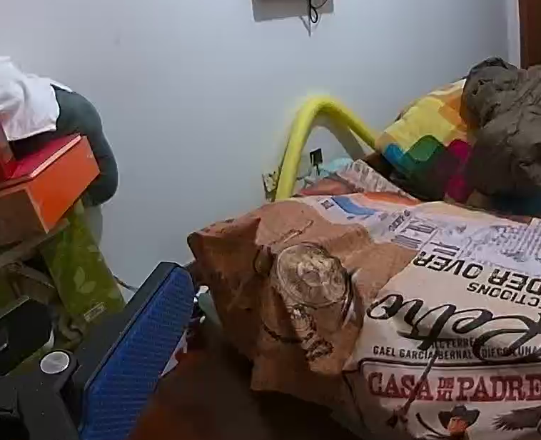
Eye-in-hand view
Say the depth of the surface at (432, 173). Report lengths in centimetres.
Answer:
106.3 cm
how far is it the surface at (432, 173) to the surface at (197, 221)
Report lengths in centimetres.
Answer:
87.3 cm
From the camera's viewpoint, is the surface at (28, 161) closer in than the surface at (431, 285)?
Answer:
no
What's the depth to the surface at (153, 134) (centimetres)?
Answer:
140.4 cm
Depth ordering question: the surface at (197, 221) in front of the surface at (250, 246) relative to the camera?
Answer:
no
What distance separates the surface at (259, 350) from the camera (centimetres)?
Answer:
73.6 cm
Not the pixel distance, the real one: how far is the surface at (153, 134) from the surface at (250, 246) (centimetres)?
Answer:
75.0 cm
